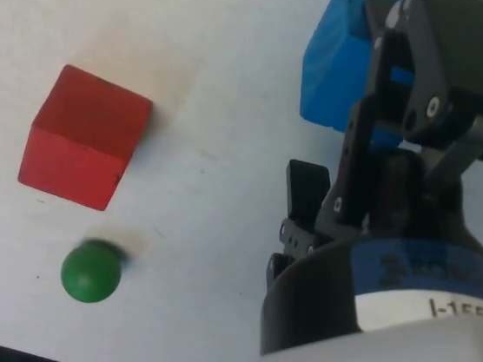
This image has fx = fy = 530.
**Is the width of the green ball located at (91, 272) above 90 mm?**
no

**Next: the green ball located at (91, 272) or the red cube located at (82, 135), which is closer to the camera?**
the red cube

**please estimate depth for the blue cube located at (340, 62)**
I'd estimate 214 mm.

